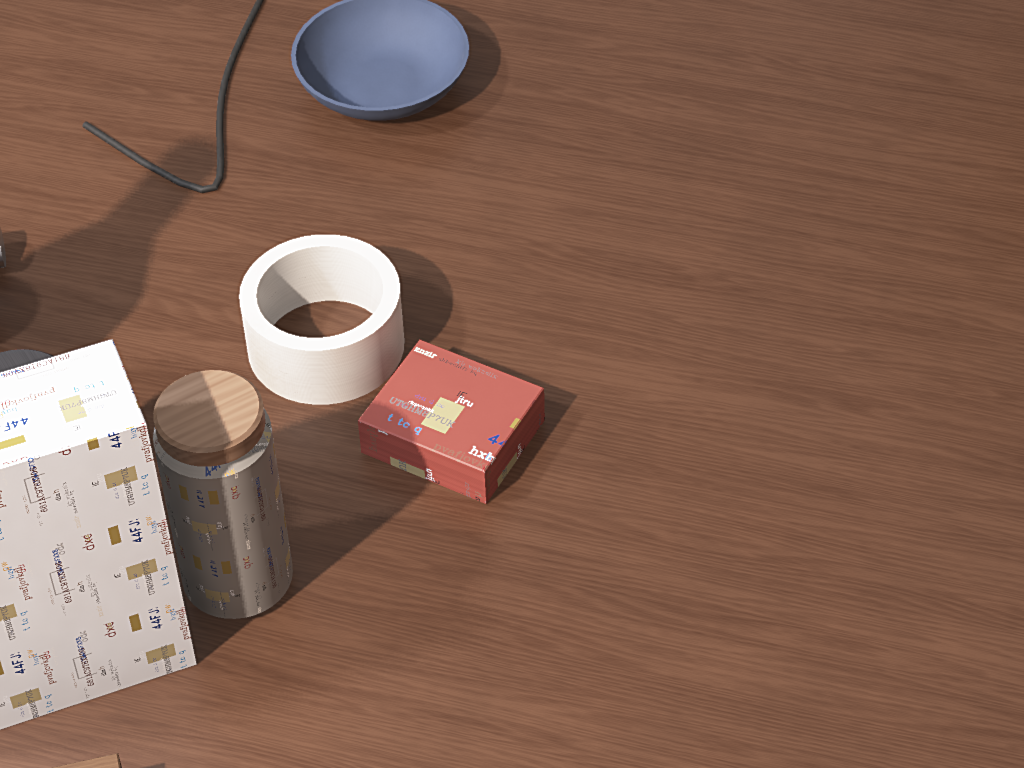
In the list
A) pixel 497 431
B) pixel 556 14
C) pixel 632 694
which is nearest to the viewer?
pixel 632 694

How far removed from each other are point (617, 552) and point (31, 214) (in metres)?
0.47

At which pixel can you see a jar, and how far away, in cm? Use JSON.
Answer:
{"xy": [222, 493], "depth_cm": 129.1}

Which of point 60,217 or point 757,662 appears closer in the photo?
point 757,662

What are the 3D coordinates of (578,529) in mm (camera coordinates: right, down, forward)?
(38, 83, 1415)

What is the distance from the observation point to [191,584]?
53.66 inches

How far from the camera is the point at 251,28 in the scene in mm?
1714

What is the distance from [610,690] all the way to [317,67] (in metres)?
0.53

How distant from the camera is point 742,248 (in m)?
1.56

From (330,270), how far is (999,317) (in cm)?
41.0

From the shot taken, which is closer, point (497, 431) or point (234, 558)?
point (234, 558)

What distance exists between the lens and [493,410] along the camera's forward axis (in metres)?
1.44

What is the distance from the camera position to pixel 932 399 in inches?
58.00

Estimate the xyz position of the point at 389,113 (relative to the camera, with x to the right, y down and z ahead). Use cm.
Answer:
(-8.0, -17.6, 161.3)

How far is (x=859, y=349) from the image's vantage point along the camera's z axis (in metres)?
1.50

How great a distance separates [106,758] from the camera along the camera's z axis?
1277mm

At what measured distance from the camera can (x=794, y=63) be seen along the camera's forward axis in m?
1.68

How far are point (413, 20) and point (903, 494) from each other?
1.641ft
